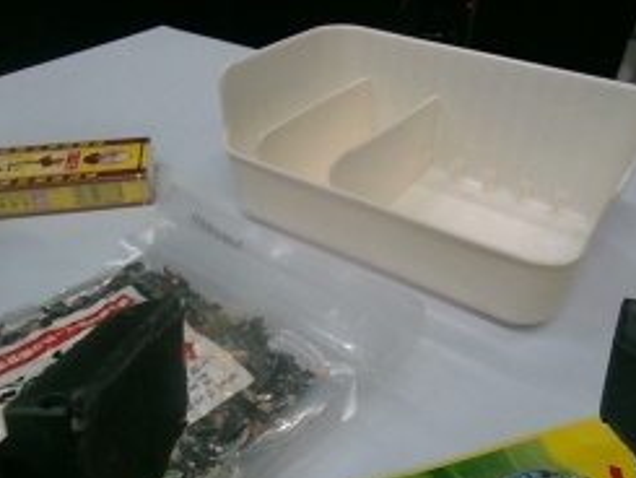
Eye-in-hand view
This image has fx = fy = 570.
How far is the tray from where the picture was taken, in inches? Digits only. 11.0
If you measured the tray with a tape, what would you get along its longest side, in inches? Digits only. 9.8
